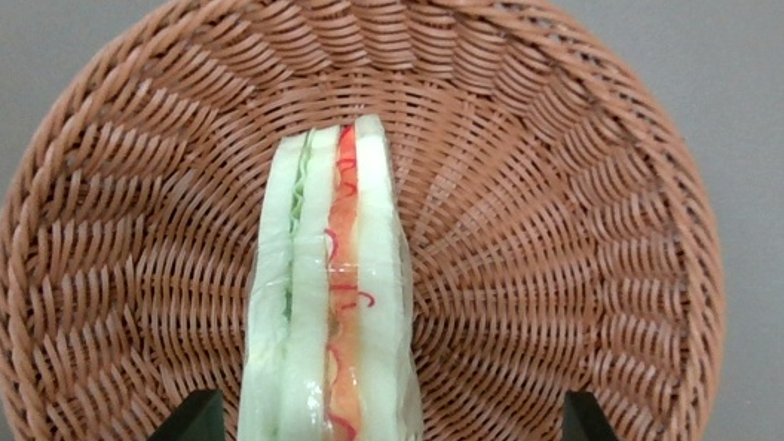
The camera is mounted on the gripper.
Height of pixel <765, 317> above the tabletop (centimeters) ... 0.0
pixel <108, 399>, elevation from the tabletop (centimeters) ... 2.8
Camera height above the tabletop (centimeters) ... 28.1
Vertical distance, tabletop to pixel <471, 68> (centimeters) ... 2.7
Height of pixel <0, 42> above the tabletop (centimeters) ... 0.0
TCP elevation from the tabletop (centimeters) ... 12.3
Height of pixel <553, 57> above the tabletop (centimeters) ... 5.9
